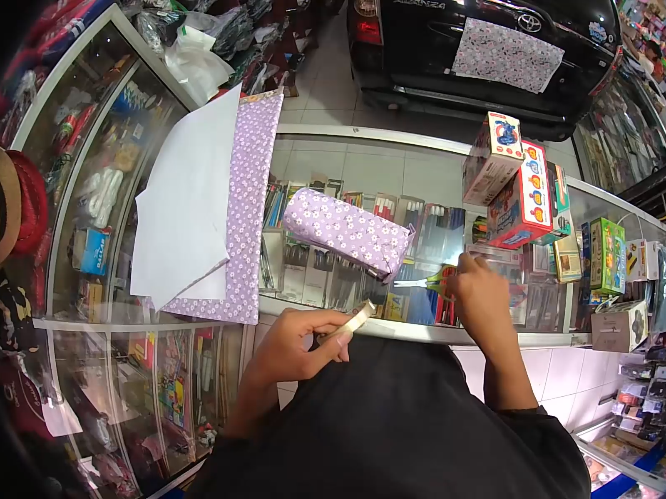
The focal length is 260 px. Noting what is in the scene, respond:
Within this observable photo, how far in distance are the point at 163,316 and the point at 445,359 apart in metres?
1.022

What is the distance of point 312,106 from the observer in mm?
1732

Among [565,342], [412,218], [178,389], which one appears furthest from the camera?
[178,389]

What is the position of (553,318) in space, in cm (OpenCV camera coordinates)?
(59.0, 19.5, 48.1)

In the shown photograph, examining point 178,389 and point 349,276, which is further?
point 178,389

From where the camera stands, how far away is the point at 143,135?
23.06 inches

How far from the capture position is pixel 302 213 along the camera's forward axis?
0.363 metres

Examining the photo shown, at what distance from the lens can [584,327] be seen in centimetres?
44.8

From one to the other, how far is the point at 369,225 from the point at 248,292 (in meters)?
0.234

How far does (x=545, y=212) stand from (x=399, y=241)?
0.718 feet

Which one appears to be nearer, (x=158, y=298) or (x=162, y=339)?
(x=158, y=298)

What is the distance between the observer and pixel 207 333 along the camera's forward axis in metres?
1.079

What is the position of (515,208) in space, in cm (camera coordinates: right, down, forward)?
(24.9, -5.6, 28.2)

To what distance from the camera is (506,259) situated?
54.6 cm

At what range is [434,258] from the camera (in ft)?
1.900

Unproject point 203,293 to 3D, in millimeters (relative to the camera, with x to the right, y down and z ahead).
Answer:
(-250, 84, 441)

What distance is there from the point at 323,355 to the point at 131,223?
0.916m

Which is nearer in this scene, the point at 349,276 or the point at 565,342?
the point at 565,342

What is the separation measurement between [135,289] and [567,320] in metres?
0.941

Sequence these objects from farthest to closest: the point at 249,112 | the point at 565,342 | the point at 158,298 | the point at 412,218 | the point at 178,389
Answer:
the point at 178,389 → the point at 412,218 → the point at 249,112 → the point at 158,298 → the point at 565,342

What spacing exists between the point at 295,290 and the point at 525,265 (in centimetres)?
60.6

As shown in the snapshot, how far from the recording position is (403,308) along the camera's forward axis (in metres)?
0.576

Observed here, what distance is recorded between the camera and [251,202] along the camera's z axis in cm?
45.7
